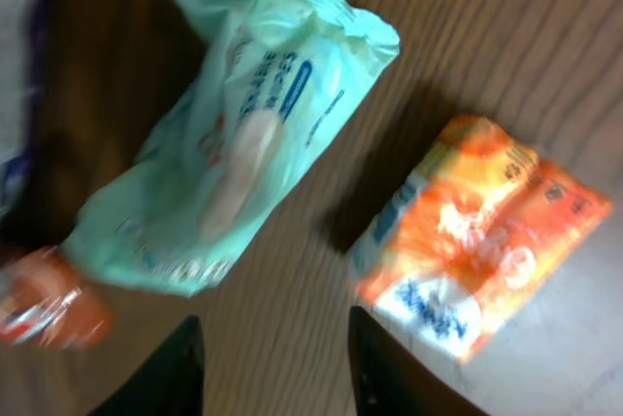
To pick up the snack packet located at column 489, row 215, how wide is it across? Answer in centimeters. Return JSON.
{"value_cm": 5.5}
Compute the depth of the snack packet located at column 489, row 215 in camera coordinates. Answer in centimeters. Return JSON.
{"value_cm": 12.5}
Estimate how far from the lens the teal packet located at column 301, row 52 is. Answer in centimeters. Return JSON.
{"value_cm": 10.0}
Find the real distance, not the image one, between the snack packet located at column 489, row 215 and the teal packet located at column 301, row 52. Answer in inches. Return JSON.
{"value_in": 3.3}
